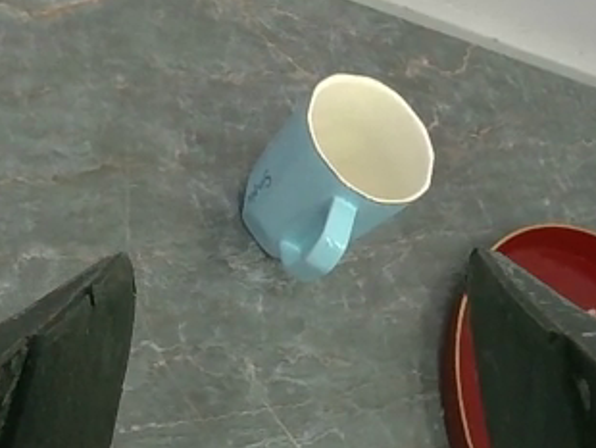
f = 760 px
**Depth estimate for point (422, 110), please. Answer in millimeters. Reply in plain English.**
Point (422, 110) is at a depth of 621 millimeters.

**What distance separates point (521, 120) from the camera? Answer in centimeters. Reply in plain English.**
The range from the camera to point (521, 120) is 68.5 centimeters.

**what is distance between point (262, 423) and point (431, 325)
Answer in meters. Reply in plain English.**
The actual distance between point (262, 423) and point (431, 325) is close to 0.151 meters.

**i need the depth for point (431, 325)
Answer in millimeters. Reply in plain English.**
The camera is separated from point (431, 325) by 526 millimeters.

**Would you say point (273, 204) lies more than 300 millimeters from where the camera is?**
Yep

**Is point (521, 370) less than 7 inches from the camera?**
Yep

